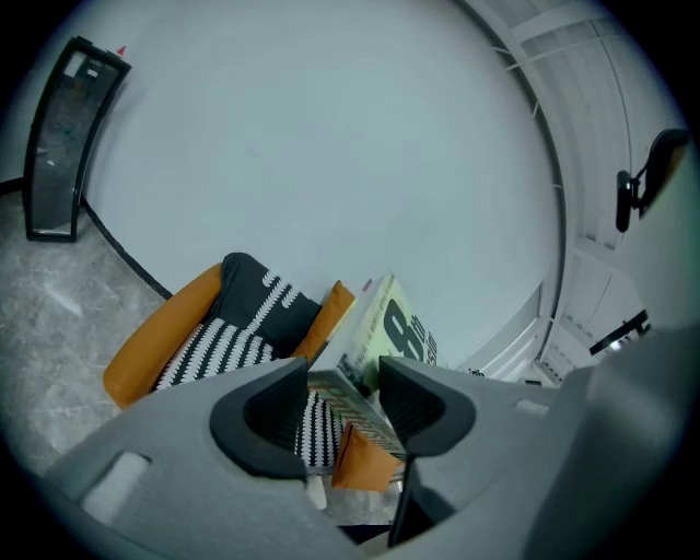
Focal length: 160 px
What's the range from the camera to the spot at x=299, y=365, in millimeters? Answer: 94 millimeters.
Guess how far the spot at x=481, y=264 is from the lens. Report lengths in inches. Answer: 35 inches.
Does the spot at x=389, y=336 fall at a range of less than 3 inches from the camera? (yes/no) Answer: No.
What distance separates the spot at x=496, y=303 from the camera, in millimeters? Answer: 1118 millimeters.
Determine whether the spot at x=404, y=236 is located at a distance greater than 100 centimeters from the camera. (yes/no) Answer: No.
